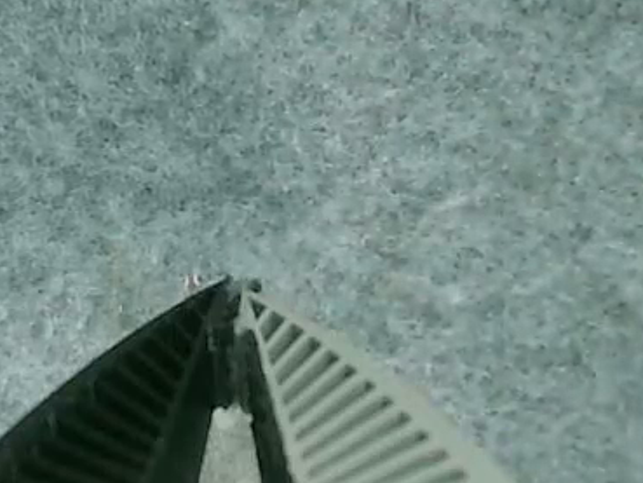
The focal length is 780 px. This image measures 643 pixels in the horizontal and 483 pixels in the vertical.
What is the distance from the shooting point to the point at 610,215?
14.6 centimetres

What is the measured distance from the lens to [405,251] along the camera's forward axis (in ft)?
0.480

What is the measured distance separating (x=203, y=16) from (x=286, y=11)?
1.5 cm

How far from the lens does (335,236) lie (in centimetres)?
14.5

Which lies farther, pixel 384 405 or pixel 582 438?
pixel 582 438

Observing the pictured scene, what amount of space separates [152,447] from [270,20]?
80mm

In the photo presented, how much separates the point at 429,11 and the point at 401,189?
3.2 cm

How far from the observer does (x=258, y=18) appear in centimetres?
14.1

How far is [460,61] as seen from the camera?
0.143 meters

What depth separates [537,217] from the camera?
0.479 feet

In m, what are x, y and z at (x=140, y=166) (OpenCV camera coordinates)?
(-0.034, -0.014, 0.143)

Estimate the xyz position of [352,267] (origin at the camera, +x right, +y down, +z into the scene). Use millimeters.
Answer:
(6, 5, 146)

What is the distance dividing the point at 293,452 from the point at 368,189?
0.062 m

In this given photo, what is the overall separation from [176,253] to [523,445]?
0.073 metres

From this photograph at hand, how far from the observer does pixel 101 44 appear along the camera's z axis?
0.461 feet

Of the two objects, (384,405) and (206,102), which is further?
(206,102)

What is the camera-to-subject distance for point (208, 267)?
0.146 meters

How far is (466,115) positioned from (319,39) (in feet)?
0.098

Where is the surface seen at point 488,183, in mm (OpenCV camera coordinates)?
(30, -11, 145)

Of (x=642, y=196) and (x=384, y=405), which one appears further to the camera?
(x=642, y=196)

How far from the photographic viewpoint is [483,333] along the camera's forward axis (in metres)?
0.148
